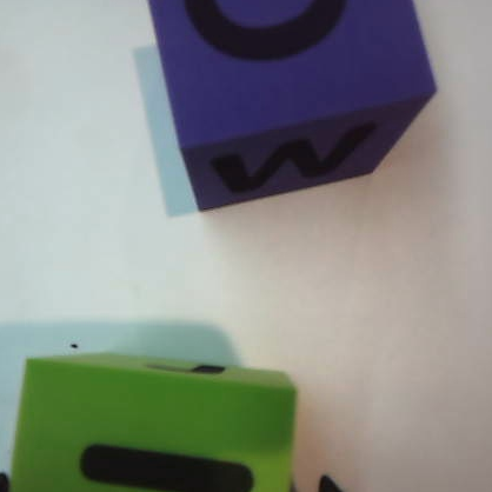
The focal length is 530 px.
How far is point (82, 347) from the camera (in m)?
0.150
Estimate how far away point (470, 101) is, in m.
0.153
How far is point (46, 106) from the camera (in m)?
0.158
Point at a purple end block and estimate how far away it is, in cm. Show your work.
Position in the image: (293, 91)
Endpoints: (172, 104), (425, 50)
Apparent size = sqrt((425 - 172)^2 + (104 - 50)^2) = 259 px
Real size: about 5.0 cm
Distance from the camera = focal length * real size / apparent size = 530 * 5.0 / 259 = 10.2 cm
